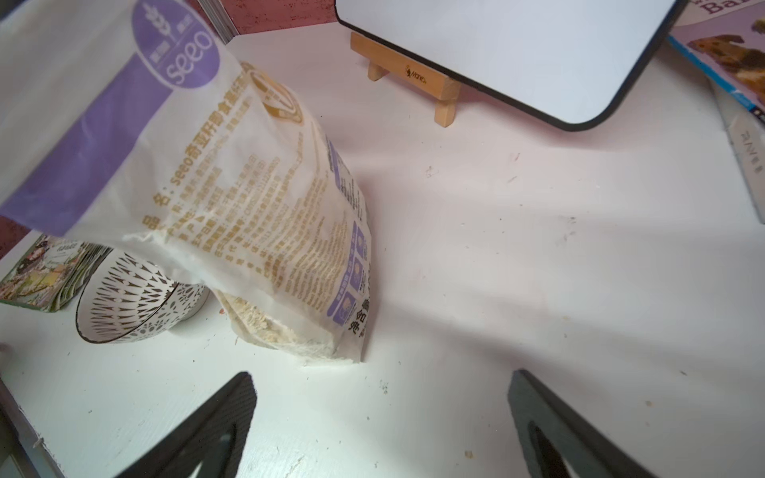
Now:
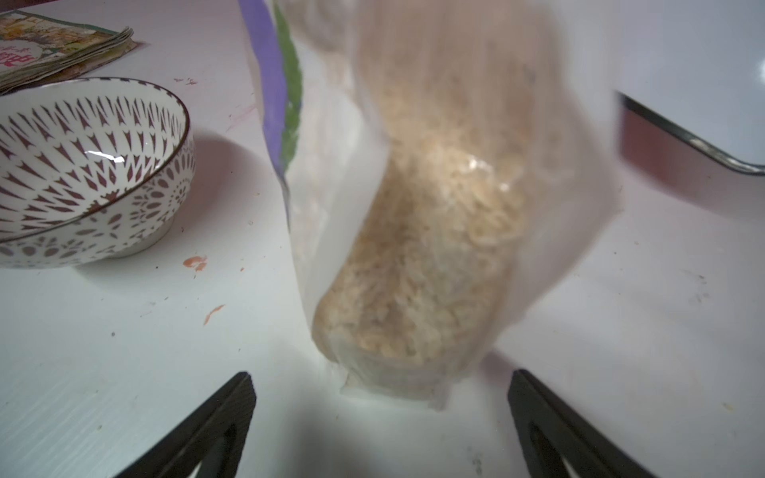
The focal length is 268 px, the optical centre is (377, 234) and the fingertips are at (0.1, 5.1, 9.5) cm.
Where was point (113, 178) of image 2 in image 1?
[167, 278]
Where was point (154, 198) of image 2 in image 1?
[187, 287]
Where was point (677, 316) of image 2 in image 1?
[544, 257]
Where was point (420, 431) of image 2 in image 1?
[352, 376]
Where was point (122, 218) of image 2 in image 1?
[175, 302]
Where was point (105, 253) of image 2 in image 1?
[176, 320]
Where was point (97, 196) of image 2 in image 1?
[168, 287]
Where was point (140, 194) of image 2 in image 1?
[180, 289]
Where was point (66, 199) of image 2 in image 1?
[154, 294]
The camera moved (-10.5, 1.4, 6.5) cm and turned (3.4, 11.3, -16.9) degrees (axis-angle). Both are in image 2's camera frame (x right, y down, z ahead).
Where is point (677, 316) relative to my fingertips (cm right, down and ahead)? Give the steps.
Match in image 1: (544, 257)
Lens distortion: small
With the camera's turn undone = (544, 257) rotated by (-3.4, -11.3, 16.9) degrees = (465, 307)
Disparity in x = 465 − 677 = -212 px
Pixels from centre = 465 − 377 = 88 px
Depth = (focal length × move right − pixels from centre × move ahead) ÷ disparity = (268 × (-10.5) − 88 × 6.5) ÷ (-212) = (-2814 − 572) ÷ (-212) = -3386 ÷ (-212) = 16.0 cm
Right of the camera ≈ 17.9 cm
Down from the camera ≈ 4.5 cm
Offset = (right, down, depth) − fingertips = (17.9, 4.5, 16.0) − (0.1, 5.1, 9.5) = (17.8, -0.6, 6.5) cm
If I closed now, would that point be between the fingertips? no
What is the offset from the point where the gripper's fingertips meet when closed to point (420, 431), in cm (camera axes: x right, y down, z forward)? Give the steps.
Match in image 1: (352, 376)
Lens distortion: small
With the camera's turn undone = (352, 376) rotated by (-3.4, -11.3, 16.9) degrees = (249, 383)
Disparity in x = 249 − 420 = -171 px
Pixels from centre = 249 − 377 = -128 px
Depth = (focal length × move right − pixels from centre × move ahead) ÷ disparity = (268 × (-10.5) − (-128) × 6.5) ÷ (-171) = (-2814 − (-832)) ÷ (-171) = -1982 ÷ (-171) = 11.6 cm
Right of the camera ≈ 1.9 cm
Down from the camera ≈ 7.9 cm
Offset = (right, down, depth) − fingertips = (1.9, 7.9, 11.6) − (0.1, 5.1, 9.5) = (1.8, 2.8, 2.1) cm
If I closed now, would that point be between the fingertips? no
